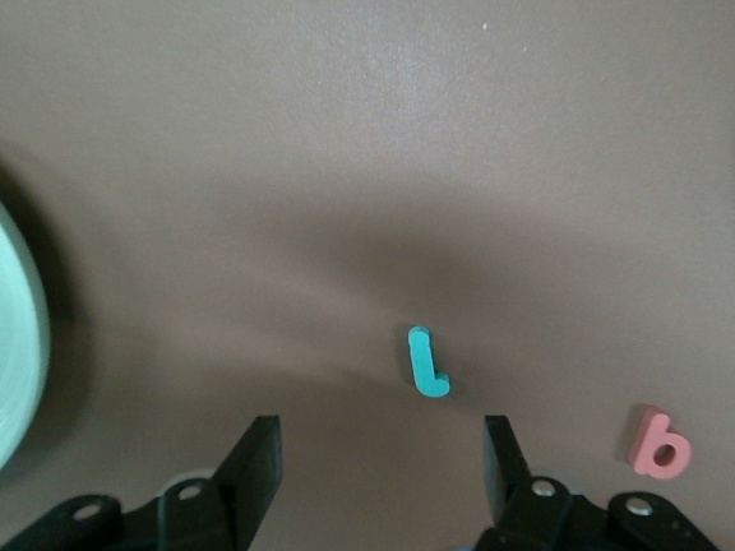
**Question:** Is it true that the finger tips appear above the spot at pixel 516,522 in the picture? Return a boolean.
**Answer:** True.

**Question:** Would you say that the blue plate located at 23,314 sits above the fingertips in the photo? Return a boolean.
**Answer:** True.

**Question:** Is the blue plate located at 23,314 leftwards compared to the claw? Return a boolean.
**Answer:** True

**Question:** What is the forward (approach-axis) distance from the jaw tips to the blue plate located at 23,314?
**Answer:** 3.7 cm.

